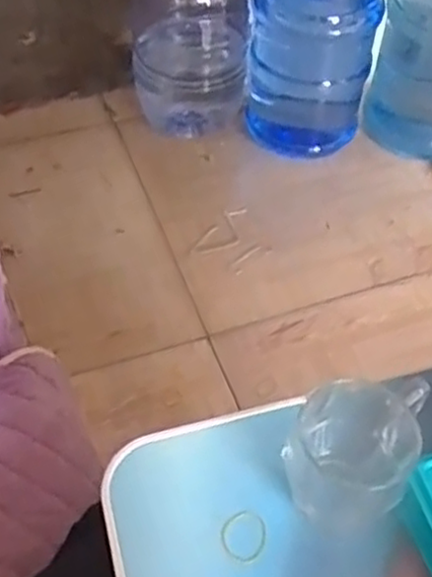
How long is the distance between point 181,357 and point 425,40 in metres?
0.841

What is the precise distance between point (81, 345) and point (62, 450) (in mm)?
563

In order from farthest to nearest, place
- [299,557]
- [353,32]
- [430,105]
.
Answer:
[430,105] > [353,32] > [299,557]

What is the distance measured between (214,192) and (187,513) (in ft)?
3.213

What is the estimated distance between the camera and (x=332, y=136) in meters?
1.442

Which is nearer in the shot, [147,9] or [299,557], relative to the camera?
[299,557]

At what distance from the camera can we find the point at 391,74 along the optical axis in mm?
1485

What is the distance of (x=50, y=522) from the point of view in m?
0.576

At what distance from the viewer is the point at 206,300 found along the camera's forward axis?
125.8 centimetres

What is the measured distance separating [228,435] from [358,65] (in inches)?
40.45

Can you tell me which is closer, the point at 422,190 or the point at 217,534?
the point at 217,534

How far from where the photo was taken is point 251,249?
51.12 inches

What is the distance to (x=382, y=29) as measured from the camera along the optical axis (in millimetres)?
1391

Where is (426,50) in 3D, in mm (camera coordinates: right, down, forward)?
(438, -494, 1467)

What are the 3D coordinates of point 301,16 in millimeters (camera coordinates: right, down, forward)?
(158, -505, 1307)

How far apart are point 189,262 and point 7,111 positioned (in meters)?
0.587

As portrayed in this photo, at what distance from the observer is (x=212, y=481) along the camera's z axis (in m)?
0.492

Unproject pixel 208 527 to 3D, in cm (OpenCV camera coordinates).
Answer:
(-0.5, 15.5, 47.5)

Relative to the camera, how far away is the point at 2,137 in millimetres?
1481

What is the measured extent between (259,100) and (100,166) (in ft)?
1.161

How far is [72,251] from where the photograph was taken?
1264mm

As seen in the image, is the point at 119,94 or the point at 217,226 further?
the point at 119,94

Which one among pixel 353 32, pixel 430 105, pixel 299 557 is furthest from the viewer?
pixel 430 105
